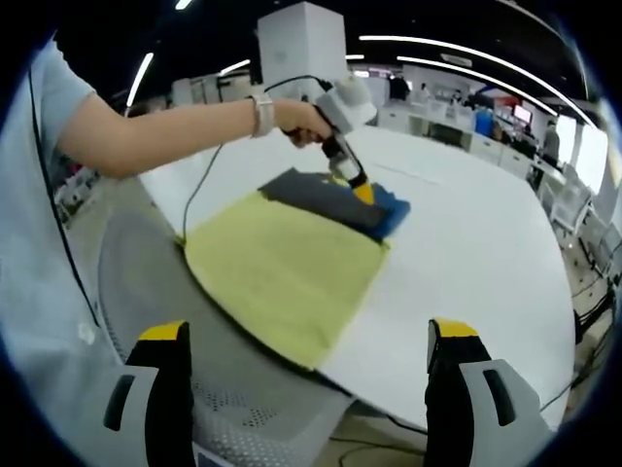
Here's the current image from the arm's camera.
- Which one is closer up, the surface at column 397, row 325 or the flat yellow cloth template @ column 282, row 267?
- The surface at column 397, row 325
- Which one is closer up, the surface at column 383, row 276 or the surface at column 229, row 93?
- The surface at column 383, row 276
- Which one is closer up, the surface at column 329, row 121 or the surface at column 478, row 211?
- The surface at column 329, row 121
